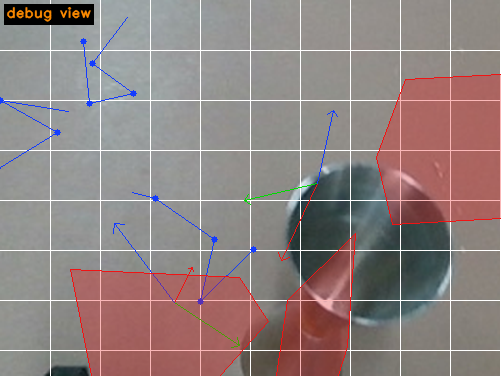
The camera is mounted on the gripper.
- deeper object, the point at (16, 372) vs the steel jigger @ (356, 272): The point at (16, 372)
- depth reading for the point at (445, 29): 41 centimeters
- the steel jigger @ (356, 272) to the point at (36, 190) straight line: 16 centimeters
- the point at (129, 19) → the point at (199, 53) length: 4 centimeters
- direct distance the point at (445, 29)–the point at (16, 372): 28 centimeters
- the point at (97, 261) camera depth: 31 centimeters
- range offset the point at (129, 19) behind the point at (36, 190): 5 centimeters
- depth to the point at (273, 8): 39 centimeters
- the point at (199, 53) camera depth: 37 centimeters
